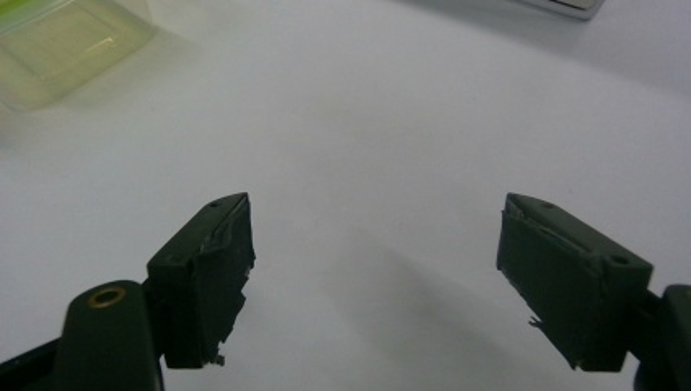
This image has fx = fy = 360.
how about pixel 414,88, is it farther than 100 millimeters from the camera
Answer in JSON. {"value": true}
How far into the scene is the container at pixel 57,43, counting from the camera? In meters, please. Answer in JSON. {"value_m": 0.201}
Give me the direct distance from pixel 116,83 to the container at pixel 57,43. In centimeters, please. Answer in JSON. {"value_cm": 5.3}
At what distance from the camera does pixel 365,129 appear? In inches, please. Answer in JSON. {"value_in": 6.7}
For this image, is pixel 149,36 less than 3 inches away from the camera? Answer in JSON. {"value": false}
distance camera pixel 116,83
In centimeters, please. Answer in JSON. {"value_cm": 18.7}
